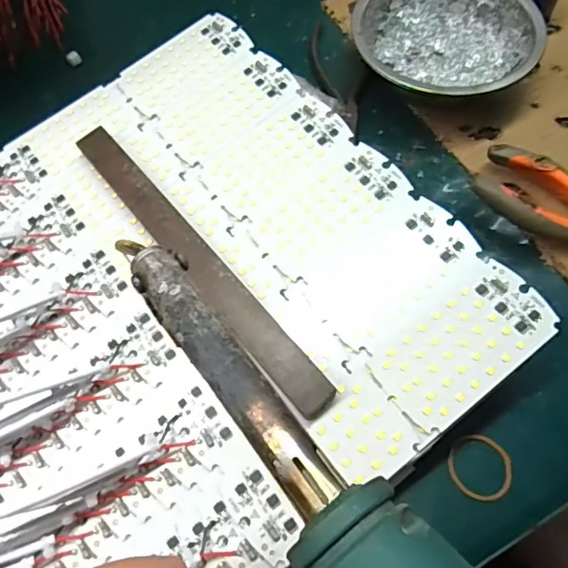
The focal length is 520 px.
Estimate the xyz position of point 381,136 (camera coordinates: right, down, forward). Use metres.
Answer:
(0.070, -0.106, 0.371)

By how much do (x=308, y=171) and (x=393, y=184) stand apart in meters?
0.049

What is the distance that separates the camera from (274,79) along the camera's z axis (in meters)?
0.329

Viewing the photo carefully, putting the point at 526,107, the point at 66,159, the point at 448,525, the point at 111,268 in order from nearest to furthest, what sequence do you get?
the point at 448,525 < the point at 111,268 < the point at 66,159 < the point at 526,107

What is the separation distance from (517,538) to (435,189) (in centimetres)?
21.0

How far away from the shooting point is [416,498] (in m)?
0.265

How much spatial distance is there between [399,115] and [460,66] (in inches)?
2.10

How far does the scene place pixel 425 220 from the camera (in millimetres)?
280

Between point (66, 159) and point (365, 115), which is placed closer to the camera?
point (66, 159)

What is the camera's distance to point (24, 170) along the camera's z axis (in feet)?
1.048

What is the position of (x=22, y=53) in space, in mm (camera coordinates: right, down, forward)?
(-210, -185, 404)

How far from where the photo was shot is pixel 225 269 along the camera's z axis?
27.1cm

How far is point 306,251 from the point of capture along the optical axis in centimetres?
28.1

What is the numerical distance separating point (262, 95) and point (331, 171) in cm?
7.3

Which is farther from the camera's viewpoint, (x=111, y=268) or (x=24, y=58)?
(x=24, y=58)

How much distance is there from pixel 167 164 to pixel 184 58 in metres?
0.084

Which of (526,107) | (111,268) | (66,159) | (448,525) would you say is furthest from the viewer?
(526,107)

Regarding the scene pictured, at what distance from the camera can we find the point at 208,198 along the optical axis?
0.989ft

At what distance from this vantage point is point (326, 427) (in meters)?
0.248

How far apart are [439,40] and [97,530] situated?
394 mm

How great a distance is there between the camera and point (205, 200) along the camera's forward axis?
30.1 cm

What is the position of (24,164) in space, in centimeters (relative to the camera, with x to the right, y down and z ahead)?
(-16.5, -7.6, 32.2)

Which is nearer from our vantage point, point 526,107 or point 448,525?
point 448,525
